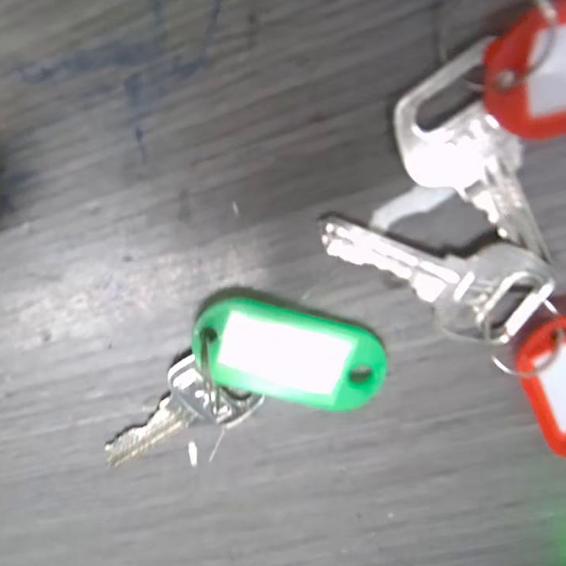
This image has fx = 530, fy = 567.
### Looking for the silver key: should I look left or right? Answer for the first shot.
Left.

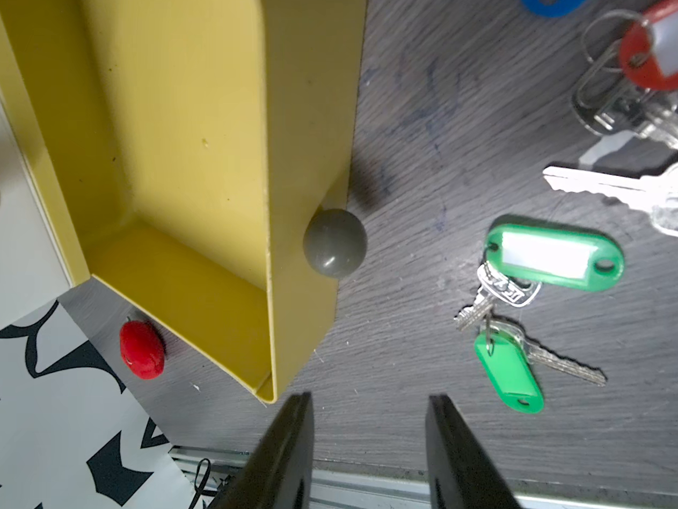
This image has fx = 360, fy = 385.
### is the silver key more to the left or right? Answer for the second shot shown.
Right.

